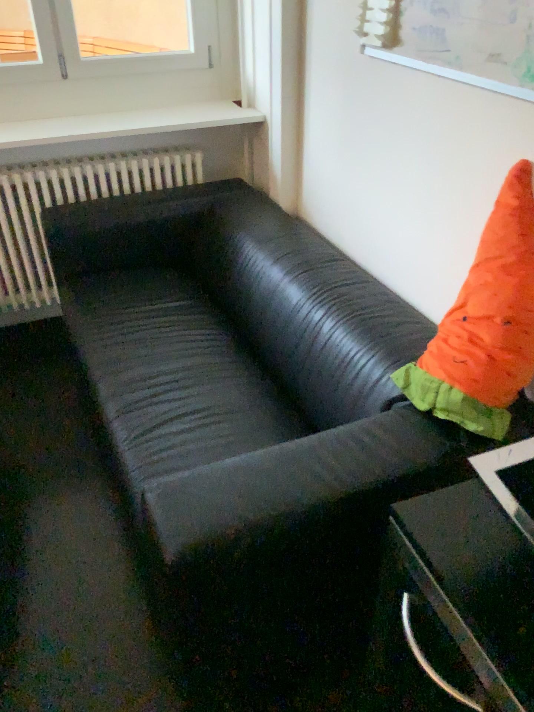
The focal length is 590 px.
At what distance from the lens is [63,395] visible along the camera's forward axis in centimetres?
236

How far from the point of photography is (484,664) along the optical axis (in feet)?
1.95

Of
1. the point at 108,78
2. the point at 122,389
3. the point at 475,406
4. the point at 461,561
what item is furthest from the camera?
the point at 108,78

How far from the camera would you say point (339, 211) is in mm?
2010

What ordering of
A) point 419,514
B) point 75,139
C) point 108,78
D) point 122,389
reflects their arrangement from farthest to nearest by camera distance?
point 108,78
point 75,139
point 122,389
point 419,514

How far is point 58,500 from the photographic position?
190 cm

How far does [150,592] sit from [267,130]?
175 cm

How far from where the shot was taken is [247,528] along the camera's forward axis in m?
1.02

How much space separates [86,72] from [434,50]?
5.39 feet

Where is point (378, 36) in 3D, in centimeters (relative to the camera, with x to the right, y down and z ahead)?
(29, -81, 153)

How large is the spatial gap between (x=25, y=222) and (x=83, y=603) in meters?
1.63

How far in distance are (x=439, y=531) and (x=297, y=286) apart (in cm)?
118

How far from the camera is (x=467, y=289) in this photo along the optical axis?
4.13 feet

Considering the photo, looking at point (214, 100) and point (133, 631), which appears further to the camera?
point (214, 100)

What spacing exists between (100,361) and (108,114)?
1227 mm

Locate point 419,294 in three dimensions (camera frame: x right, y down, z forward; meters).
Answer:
(0.43, -0.15, 1.63)

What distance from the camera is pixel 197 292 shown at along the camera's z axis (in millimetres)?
2260

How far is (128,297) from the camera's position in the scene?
85.5 inches

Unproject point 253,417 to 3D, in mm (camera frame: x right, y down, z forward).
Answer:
(-35, 190, 1626)

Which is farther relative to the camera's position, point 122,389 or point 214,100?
point 214,100

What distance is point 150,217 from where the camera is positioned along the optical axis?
233 centimetres

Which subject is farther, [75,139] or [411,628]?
[75,139]

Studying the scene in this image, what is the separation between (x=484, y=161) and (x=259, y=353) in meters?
0.91
